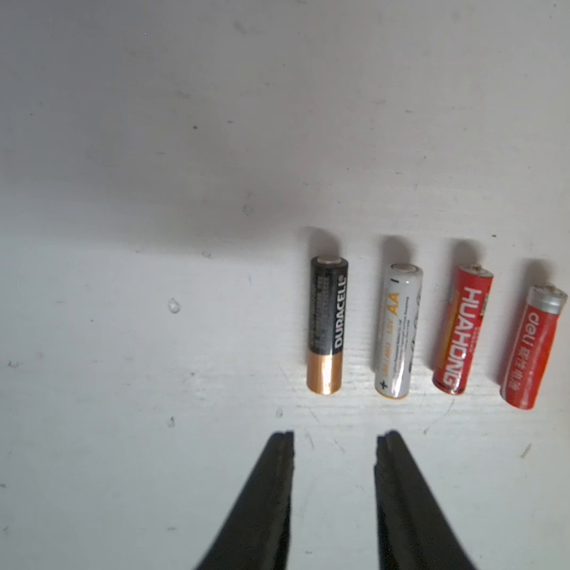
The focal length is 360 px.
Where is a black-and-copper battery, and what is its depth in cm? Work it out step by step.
Pixel: (326, 267)
Edge pixels: (324, 394), (329, 255)
Size in pixels = sqrt((329 - 324)**2 + (394 - 255)**2) = 139 px
Physical size ~ 5.0 cm
Distance from the camera = focal length * physical size / size in pixels = 360 * 5.0 / 139 = 12.9 cm
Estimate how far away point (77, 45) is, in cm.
11.3
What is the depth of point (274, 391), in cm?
14.8
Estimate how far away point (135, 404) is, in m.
0.143
